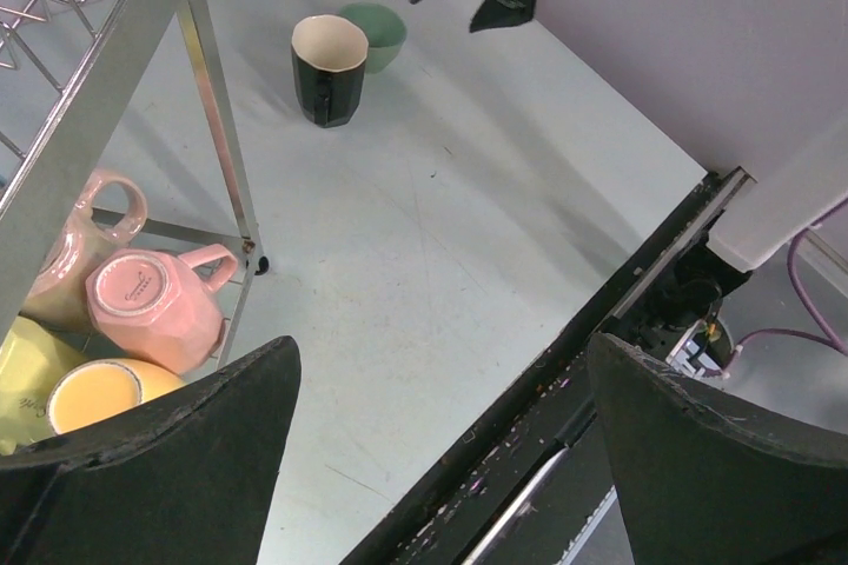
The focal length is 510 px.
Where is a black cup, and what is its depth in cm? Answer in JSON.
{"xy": [326, 40], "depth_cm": 57.2}
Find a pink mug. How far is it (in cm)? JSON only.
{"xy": [153, 303], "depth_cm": 35.1}
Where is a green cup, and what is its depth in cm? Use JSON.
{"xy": [389, 35], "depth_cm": 67.7}
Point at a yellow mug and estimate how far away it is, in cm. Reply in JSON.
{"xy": [111, 385], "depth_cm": 33.3}
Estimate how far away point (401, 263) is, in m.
0.591
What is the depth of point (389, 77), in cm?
70.2
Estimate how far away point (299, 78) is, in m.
0.569
